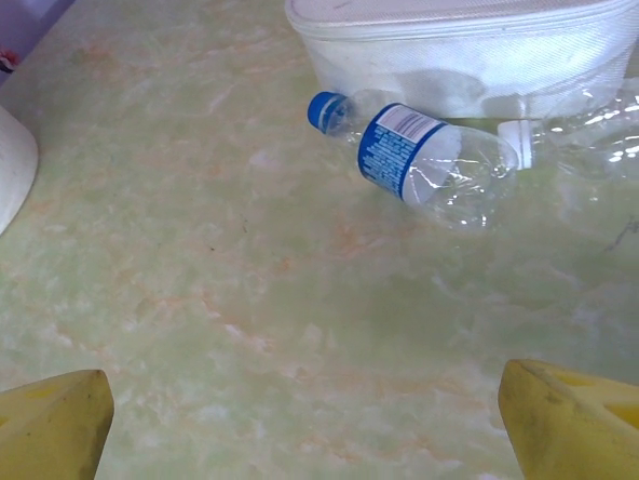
Which way would you flick the blue-capped bottle located at (418, 160), left or right from the camera's view, to shrink its gap to the white-capped bottle located at (585, 145)? Right.
Counting pixel columns from the left edge, does the white-capped bottle located at (585, 145) sit in a higher-numbered column than the blue-capped bottle located at (418, 160)? Yes.
